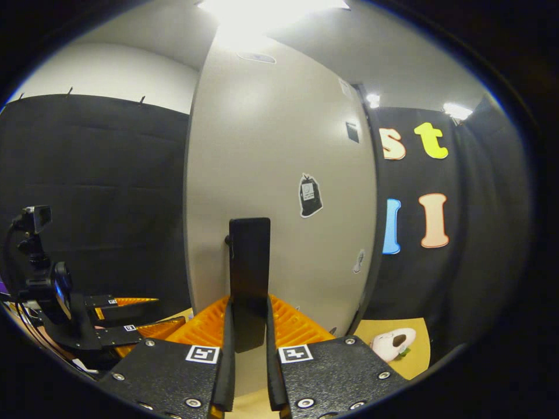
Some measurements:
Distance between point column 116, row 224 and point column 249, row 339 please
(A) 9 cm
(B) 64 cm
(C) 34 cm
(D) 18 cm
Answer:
B
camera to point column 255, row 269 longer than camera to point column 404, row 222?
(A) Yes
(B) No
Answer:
B
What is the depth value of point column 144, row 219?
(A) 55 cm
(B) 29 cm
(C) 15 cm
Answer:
A
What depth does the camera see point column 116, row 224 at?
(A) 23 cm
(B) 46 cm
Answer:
B
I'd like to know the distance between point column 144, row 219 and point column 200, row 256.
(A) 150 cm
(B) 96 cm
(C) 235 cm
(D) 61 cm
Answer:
D
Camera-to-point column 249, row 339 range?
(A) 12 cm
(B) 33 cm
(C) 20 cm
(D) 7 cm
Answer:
A
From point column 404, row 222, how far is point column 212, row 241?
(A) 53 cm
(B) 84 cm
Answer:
B
